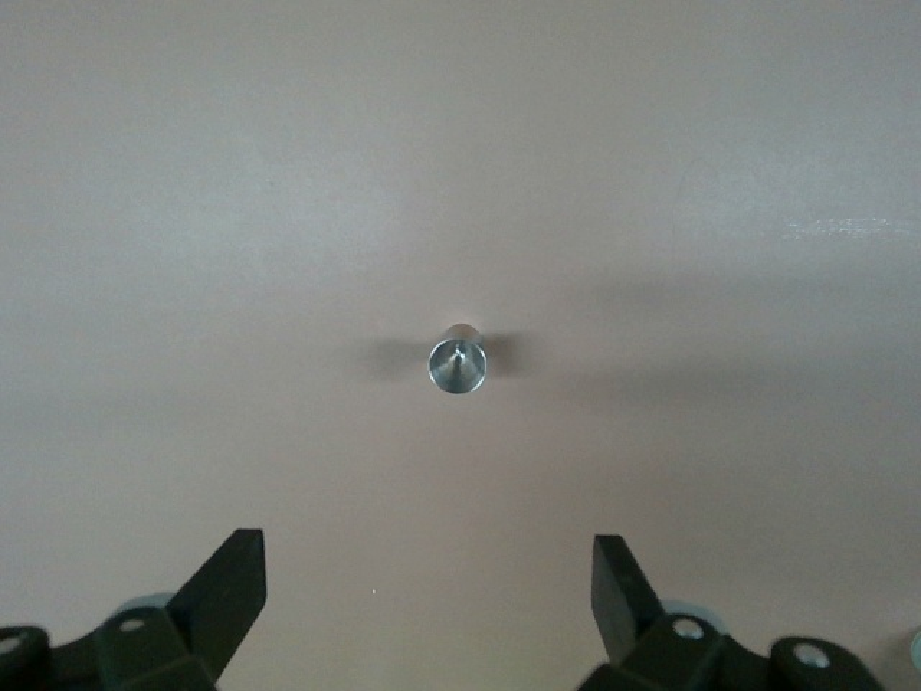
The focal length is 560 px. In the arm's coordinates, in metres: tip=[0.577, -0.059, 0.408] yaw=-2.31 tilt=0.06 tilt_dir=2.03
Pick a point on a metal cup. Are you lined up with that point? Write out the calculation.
Metal cup: pixel (459, 363)
Spot straight below the gripper: (461, 370)
Error right in the picture ≈ -0.002 m
Error up in the picture ≈ 0.006 m
Picture right, in the arm's axes = (cos(yaw), sin(yaw)) = (cos(-2.31), sin(-2.31)) = (-0.674, -0.739)
Picture up, in the arm's axes = (-sin(yaw), cos(yaw)) = (0.739, -0.674)
Move = error right · picture right + error up · picture up = -0.002 · (-0.674, -0.739) + 0.006 · (0.739, -0.674) = (0.006, -0.003) m
Target = tip + move = (0.577, -0.059) + (0.006, -0.003) = (0.583, -0.062) m
Length of the move = √(0.006² + (-0.003)²) = 0.007 m
Lined up (within 0.02 m)? 0.007 < 0.02, so yes
